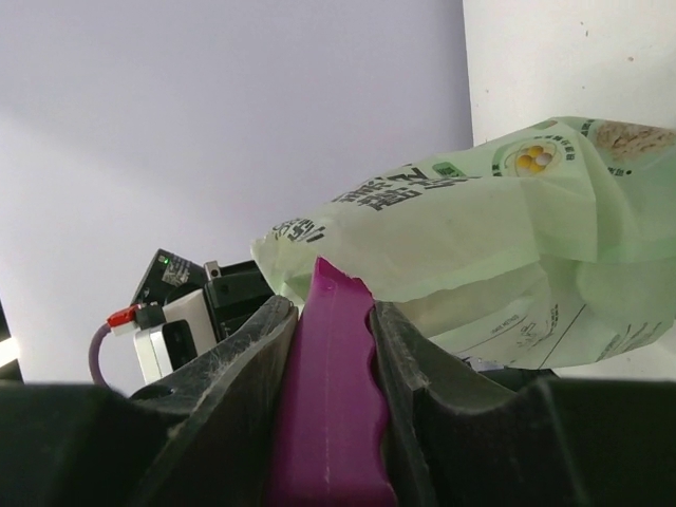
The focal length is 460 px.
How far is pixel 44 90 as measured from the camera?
0.796 m

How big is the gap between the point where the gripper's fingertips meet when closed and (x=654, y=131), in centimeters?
19.9

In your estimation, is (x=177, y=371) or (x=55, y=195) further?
(x=55, y=195)

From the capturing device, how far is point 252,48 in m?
0.768

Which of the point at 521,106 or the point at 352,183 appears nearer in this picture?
the point at 521,106

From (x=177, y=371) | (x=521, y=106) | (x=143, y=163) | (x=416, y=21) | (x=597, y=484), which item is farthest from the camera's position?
(x=143, y=163)

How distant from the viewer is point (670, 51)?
0.253m

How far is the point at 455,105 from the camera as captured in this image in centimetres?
77.1

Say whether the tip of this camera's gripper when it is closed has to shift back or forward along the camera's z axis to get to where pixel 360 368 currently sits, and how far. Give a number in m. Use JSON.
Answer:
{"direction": "back", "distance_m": 0.047}

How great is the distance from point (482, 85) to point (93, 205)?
69.6 cm

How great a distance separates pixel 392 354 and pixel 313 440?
25 mm

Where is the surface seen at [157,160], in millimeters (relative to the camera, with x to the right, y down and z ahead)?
(-322, -167, 811)

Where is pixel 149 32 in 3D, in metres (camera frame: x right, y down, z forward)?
(-0.322, -0.378, 0.770)

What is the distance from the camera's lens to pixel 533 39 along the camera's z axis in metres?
0.435

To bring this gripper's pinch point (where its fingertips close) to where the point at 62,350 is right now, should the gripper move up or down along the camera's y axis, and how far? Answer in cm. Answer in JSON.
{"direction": "down", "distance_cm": 17.3}

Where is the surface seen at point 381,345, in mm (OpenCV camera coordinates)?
(10, 22, 108)

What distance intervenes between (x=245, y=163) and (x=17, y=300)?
52.7 centimetres

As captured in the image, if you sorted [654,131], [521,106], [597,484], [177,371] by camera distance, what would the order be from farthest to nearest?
[521,106] > [654,131] > [177,371] > [597,484]

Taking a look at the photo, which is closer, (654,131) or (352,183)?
(654,131)

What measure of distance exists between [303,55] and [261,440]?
2.534 feet

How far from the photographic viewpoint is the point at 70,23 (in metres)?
0.772

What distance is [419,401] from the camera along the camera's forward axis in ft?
0.246

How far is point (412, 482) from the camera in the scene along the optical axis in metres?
0.071

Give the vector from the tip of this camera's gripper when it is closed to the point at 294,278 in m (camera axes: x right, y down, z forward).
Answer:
(-0.015, -0.008, 0.027)

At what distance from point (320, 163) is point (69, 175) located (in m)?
0.460

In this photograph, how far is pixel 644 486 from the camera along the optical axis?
0.029 metres

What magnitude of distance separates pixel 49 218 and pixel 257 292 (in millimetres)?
681
